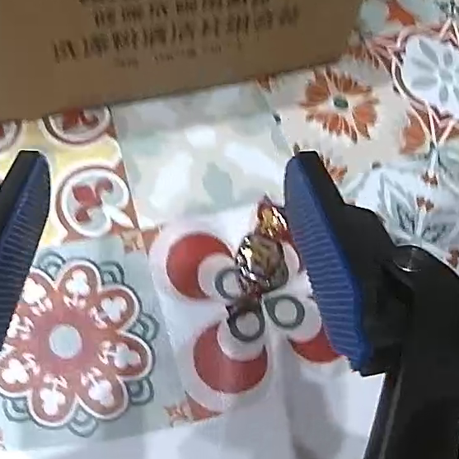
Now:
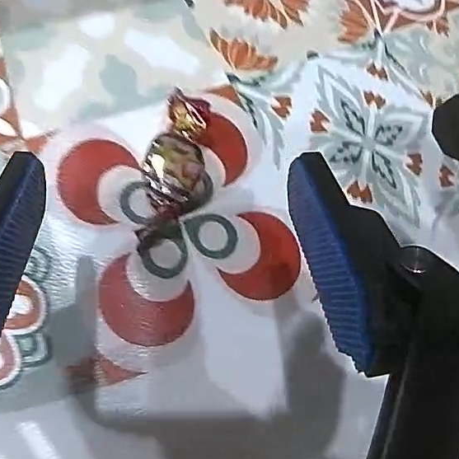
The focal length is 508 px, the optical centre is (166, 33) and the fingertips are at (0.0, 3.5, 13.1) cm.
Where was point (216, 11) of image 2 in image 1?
[299, 127]
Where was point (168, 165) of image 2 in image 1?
[256, 257]
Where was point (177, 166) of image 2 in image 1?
[263, 258]
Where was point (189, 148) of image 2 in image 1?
[273, 244]
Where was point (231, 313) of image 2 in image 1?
[295, 370]
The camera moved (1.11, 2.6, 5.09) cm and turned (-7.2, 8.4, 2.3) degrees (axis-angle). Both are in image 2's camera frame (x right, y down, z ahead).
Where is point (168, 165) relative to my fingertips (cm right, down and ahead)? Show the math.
Match in image 1: (256, 257)
Lens distortion: too large to triangulate
Depth by eye ≈ 17.3 cm
Right of the camera = (x − centre x) × depth ÷ focal length = (168 − 166) × 17.3 ÷ 508 = 0.1 cm
Down from the camera = (y − centre y) × depth ÷ focal length = (165 − 33) × 17.3 ÷ 508 = 4.5 cm
From the fingertips = (right, down, depth) − fingertips = (0.1, 4.5, 17.3) − (0.0, 3.5, 13.1) = (0.1, 1.0, 4.2) cm
Between the fingers? no
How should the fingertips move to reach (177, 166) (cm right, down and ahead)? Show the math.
Match in image 1: (263, 258)
Lens distortion: too large to triangulate
Depth by eye ≈ 17.3 cm
Right of the camera = (x − centre x) × depth ÷ focal length = (177 − 166) × 17.3 ÷ 508 = 0.4 cm
Down from the camera = (y − centre y) × depth ÷ focal length = (166 − 33) × 17.3 ÷ 508 = 4.5 cm
From the fingertips = (right, down, depth) − fingertips = (0.4, 4.5, 17.3) − (0.0, 3.5, 13.1) = (0.4, 1.0, 4.2) cm
Between the fingers? no
